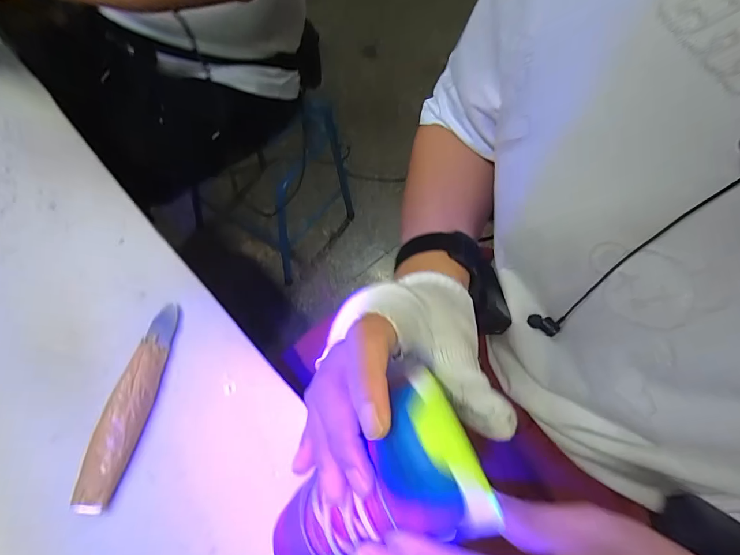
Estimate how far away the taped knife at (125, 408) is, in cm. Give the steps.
Edge pixels: (172, 303), (83, 514)
Actual size parallel to the image plane ≈ 19.1 cm
Size in the image = √((172 - 83)² + (514 - 303)²) = 229 px
Focal length ≈ 390 px
Distance from the camera = focal length · actual size / size in the image = 390 · 19.1 / 229 = 32.5 cm
